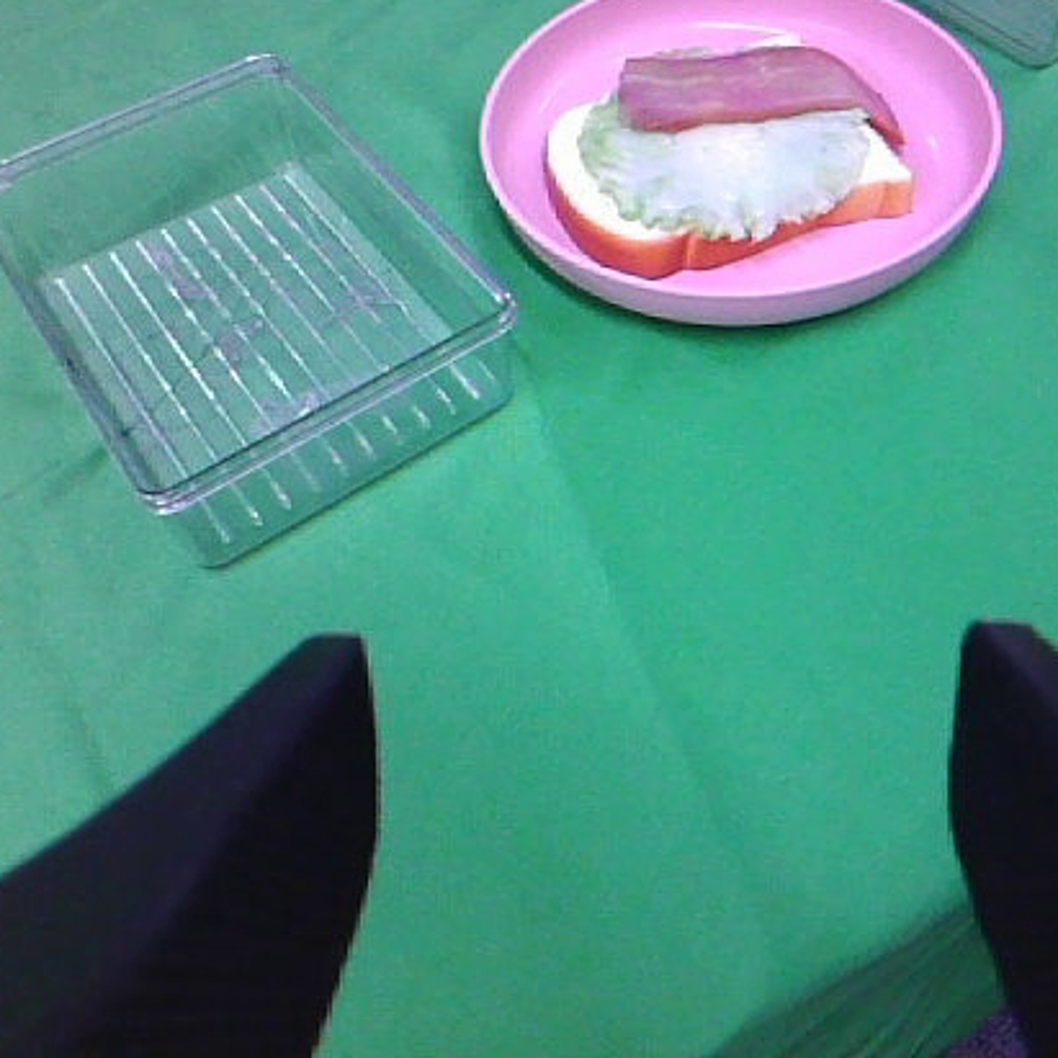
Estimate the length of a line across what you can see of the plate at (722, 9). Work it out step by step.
Physical size ~ 20.8 cm
Edge pixels: (482, 145), (1000, 145)
Size in pixels = 1000 - 482 = 518 px
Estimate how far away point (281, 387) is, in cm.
47.2
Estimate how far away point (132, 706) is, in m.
0.391
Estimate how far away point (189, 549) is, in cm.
41.3
